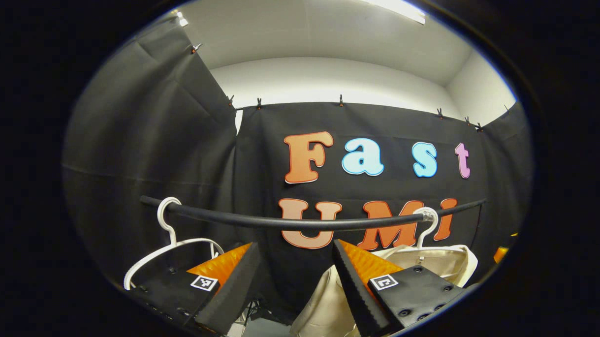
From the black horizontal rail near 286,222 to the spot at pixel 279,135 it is 817 mm.
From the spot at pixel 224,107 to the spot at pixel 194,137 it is 372 mm.
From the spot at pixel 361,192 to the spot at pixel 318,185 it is 226 mm.
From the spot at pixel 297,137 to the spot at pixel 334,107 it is 362 mm.
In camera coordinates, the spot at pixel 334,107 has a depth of 967 mm.
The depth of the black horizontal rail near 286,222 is 189 mm.
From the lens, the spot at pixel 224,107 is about 826 mm away.
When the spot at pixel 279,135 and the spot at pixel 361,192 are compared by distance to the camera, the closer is the spot at pixel 361,192.
